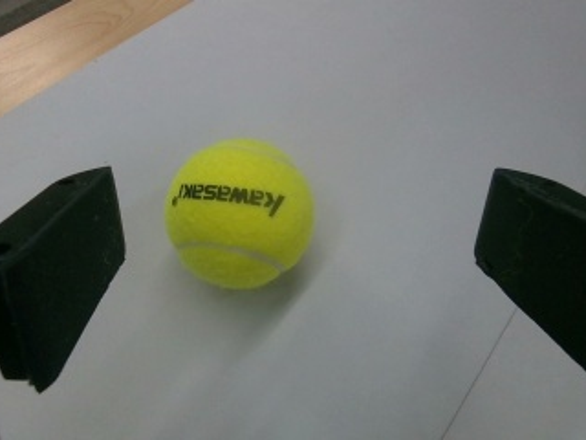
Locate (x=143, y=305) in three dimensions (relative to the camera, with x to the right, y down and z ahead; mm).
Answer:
(-72, 41, 187)

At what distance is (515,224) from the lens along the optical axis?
0.085 metres

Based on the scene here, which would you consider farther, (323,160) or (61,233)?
(323,160)

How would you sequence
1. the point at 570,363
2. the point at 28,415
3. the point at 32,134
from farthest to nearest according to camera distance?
the point at 32,134, the point at 570,363, the point at 28,415

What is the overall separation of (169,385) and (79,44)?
277 millimetres

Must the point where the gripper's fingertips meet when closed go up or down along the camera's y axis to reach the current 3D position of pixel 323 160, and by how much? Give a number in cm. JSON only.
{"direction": "up", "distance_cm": 3.1}

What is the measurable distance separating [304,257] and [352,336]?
4.5 centimetres

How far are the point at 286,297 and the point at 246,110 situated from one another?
0.410 ft

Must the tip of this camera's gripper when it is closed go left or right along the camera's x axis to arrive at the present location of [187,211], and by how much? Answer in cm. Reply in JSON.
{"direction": "left", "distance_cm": 4.1}

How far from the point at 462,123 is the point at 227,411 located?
8.72 inches

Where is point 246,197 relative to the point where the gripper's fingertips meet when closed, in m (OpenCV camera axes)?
(-0.017, -0.004, 0.043)

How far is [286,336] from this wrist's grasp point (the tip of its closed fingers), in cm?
9.8

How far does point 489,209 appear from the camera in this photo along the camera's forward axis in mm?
92

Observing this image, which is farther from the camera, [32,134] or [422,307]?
[32,134]

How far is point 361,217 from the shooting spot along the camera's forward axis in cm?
22.2

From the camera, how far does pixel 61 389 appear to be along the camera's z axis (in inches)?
6.52

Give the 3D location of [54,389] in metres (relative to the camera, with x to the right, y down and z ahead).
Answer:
(-0.103, 0.073, 0.165)

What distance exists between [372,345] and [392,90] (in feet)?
0.566

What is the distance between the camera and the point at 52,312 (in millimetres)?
68

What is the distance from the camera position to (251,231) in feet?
0.495

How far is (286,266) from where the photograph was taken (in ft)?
0.560

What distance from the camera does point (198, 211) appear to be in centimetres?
15.2

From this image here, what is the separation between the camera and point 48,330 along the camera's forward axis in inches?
2.64

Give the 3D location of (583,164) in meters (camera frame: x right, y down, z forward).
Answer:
(0.181, -0.035, 0.256)

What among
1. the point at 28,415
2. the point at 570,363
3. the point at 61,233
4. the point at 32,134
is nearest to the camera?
the point at 61,233

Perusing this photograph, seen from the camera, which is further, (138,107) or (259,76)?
(259,76)

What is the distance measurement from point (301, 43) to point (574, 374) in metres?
0.257
